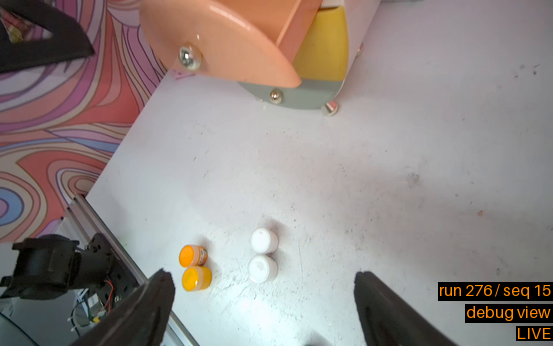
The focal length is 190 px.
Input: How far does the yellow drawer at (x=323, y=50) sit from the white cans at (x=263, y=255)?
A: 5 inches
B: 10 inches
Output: B
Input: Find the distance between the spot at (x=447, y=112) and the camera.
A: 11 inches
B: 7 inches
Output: A
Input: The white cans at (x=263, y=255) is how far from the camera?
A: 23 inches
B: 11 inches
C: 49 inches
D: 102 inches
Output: B
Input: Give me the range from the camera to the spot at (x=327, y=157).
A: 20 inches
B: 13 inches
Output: B
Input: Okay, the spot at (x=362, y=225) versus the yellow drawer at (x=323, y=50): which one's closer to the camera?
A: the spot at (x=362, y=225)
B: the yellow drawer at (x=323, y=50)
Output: B
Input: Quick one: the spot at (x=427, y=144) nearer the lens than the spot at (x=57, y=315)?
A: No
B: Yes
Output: B
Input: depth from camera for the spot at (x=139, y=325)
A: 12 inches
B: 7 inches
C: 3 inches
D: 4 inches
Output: C
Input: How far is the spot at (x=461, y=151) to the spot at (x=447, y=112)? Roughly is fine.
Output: 2 inches
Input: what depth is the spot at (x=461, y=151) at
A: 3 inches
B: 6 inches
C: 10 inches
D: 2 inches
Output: C
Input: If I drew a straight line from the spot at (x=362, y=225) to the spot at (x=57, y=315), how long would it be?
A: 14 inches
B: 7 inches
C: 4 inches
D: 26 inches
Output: D
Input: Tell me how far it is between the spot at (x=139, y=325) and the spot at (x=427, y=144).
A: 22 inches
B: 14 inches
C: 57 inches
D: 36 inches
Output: B
